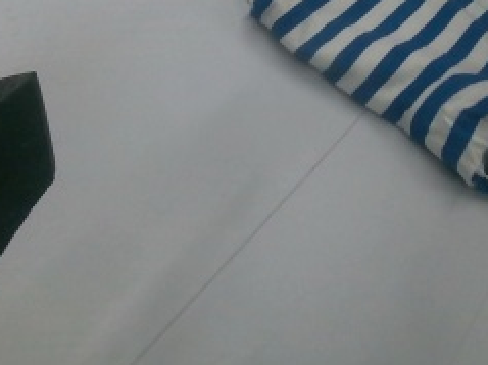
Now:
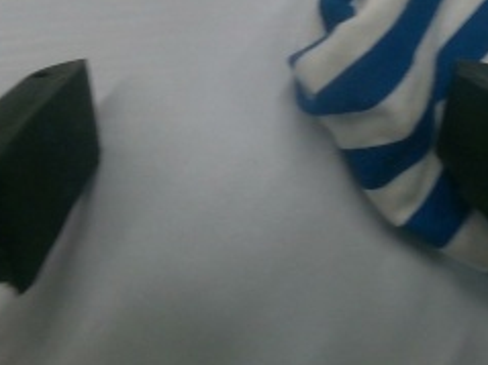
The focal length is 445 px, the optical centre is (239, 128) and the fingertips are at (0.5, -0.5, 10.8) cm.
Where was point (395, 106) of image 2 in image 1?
[281, 2]
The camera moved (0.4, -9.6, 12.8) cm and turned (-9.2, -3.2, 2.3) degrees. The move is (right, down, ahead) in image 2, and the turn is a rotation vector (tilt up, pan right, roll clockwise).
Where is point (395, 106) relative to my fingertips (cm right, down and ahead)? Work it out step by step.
In image 1: (281, 2)
Lens distortion: small
Corrected for the turn = (281, 2) rotated by (9.2, 3.2, -2.3) degrees = (303, -83)
Parallax in y = -83 − 106 = -189 px
Pixels from centre = -83 − 128 = -211 px
Depth = (focal length × move down − pixels from centre × move ahead) ÷ parallax = (445 × (-9.6) − (-211) × 12.8) ÷ (-189) = (-4272 − (-2700.8)) ÷ (-189) = -1571.2 ÷ (-189) = 8.3 cm
Right of the camera = (x − centre x) × depth ÷ focal length = (395 − 239) × 8.3 ÷ 445 = 2.9 cm
Down from the camera = (y − centre y) × depth ÷ focal length = (106 − 128) × 8.3 ÷ 445 = -0.4 cm
From the fingertips = (right, down, depth) − fingertips = (2.9, -0.4, 8.3) − (0.5, -0.5, 10.8) = (2.4, 0.1, -2.5) cm
Would closing now pinch that exact spot? maybe
